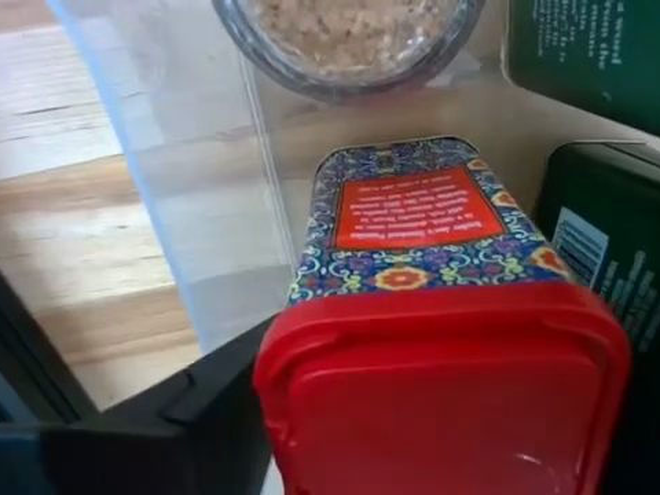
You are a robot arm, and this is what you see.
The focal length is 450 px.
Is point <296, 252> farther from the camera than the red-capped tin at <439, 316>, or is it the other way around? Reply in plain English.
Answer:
Point <296, 252> is deeper.
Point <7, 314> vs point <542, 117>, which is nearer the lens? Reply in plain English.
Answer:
Point <542, 117> is nearer the lens.
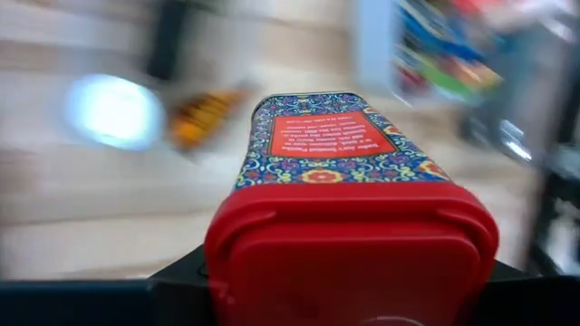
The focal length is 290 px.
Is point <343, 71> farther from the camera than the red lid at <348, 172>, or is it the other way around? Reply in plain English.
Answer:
Point <343, 71> is deeper.
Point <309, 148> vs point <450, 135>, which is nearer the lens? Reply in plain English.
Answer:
Point <309, 148> is nearer the lens.
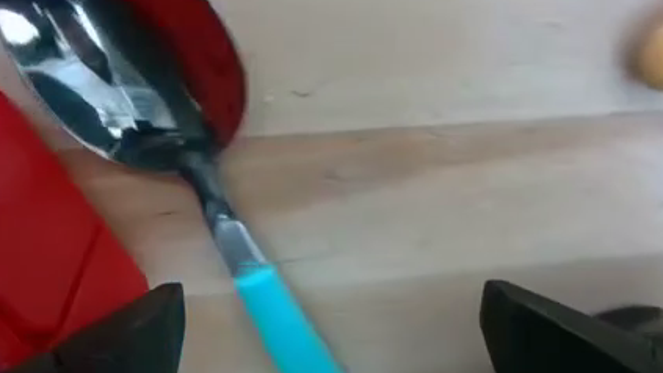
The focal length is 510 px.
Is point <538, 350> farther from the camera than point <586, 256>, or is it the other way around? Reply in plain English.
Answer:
Point <586, 256> is deeper.
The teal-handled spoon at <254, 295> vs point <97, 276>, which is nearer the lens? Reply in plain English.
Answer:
Point <97, 276> is nearer the lens.
